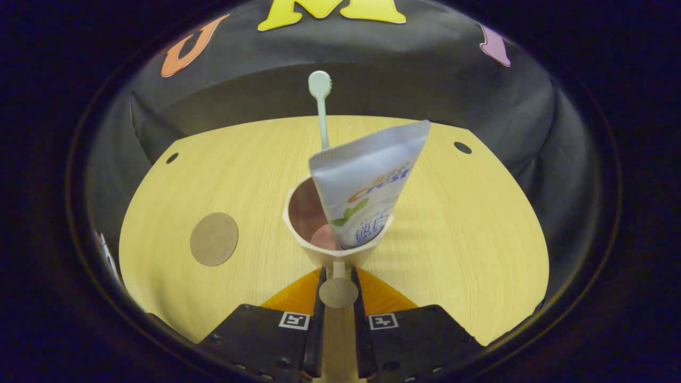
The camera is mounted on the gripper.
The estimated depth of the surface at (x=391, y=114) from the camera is 16.0 in.
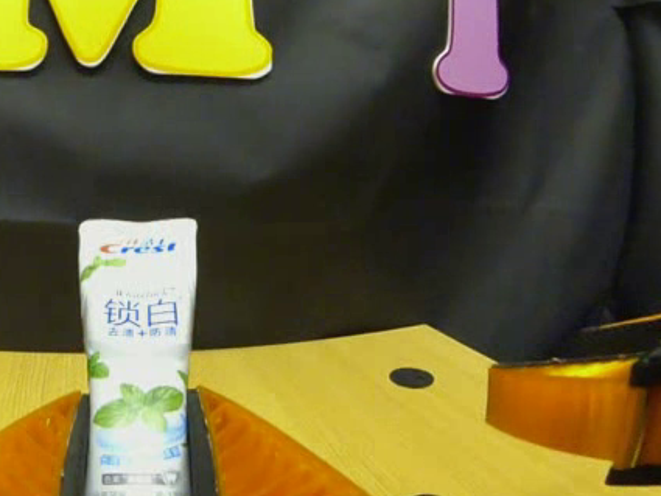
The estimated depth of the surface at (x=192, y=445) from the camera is 4.5 in.
